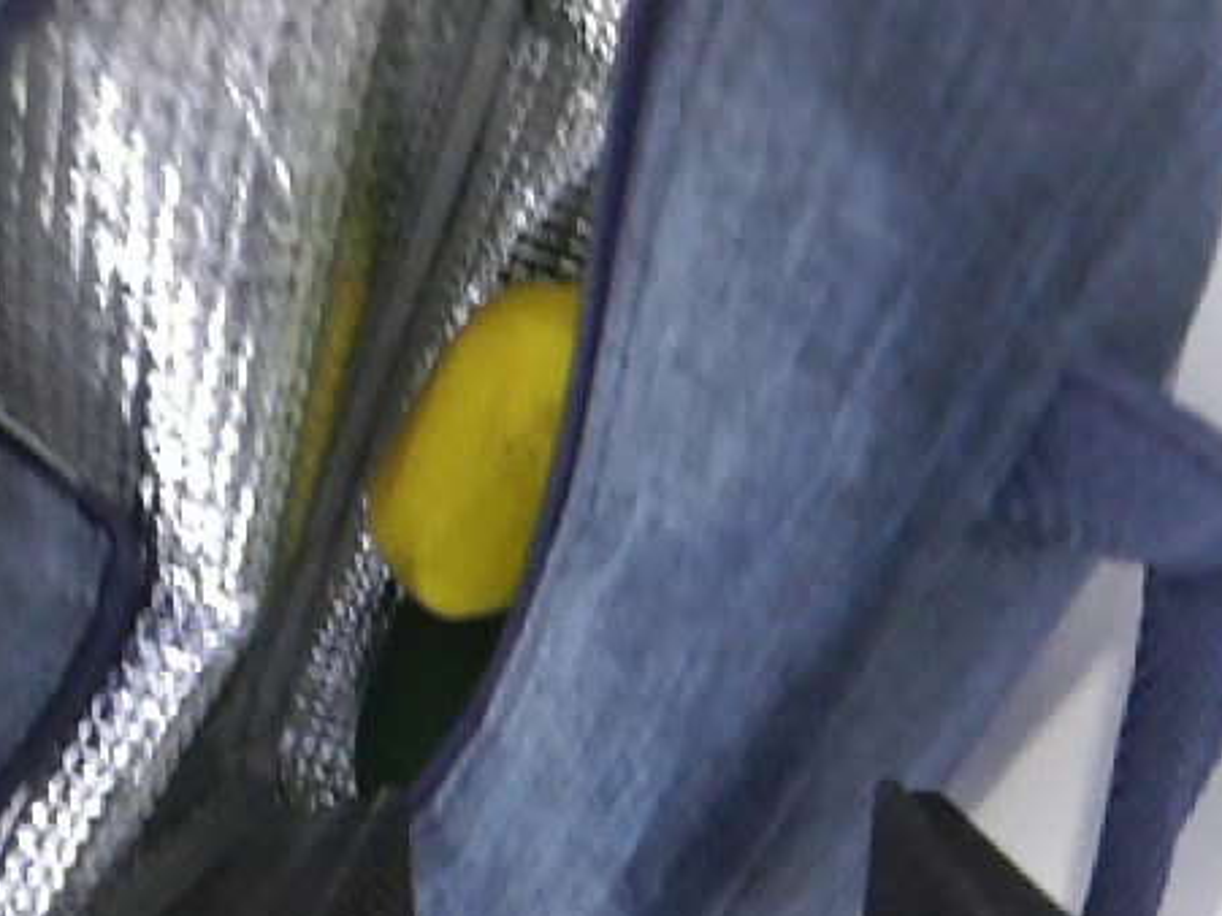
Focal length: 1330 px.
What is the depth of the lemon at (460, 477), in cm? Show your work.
Actual size ≈ 6.3 cm
Opposite edges: (428, 607), (507, 292)
Size in the image = √((507 - 428)² + (607 - 292)²) = 325 px
Depth = focal length × actual size / size in the image = 1330 × 6.3 / 325 = 25.8 cm
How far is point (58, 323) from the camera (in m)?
0.207
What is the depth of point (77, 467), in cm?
21.9
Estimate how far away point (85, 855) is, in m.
0.233
